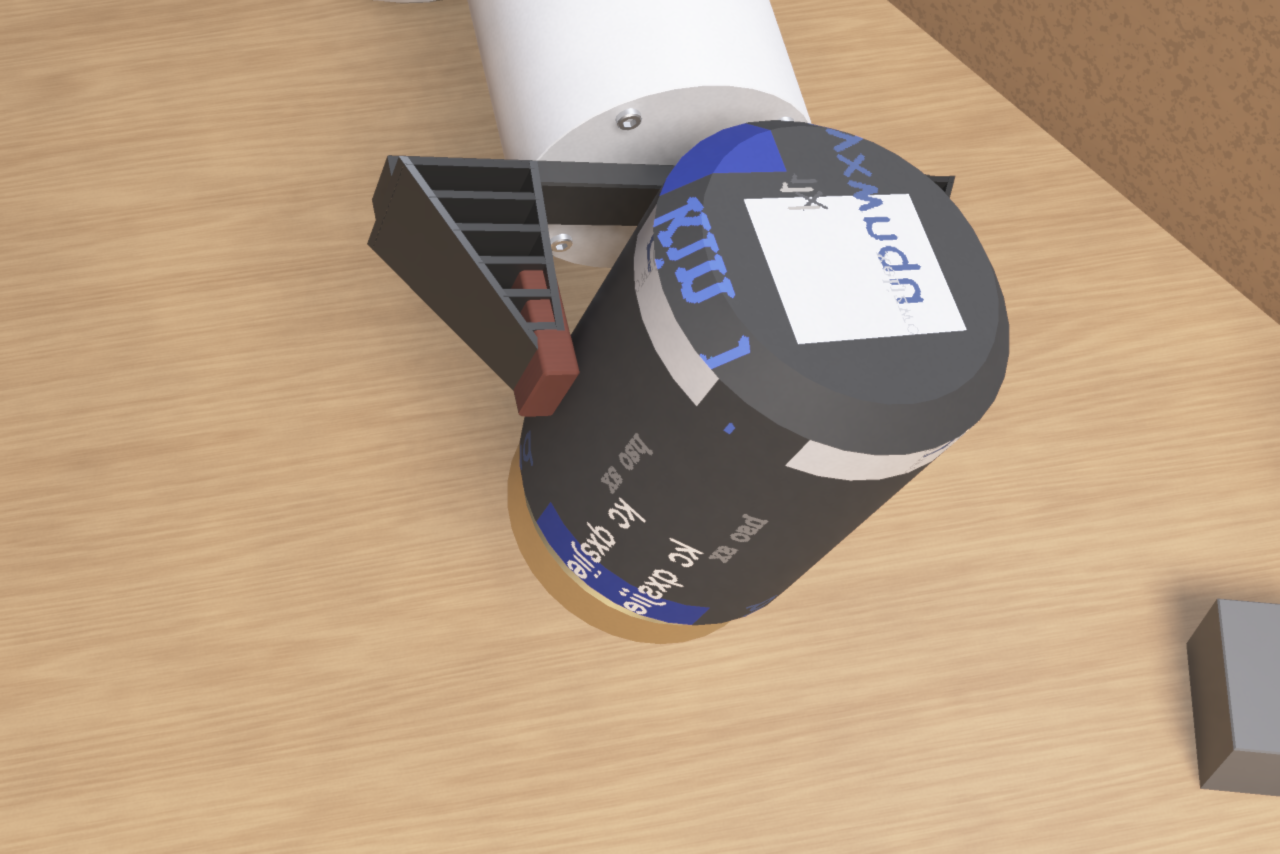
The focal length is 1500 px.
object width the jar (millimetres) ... 64
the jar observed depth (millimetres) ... 234
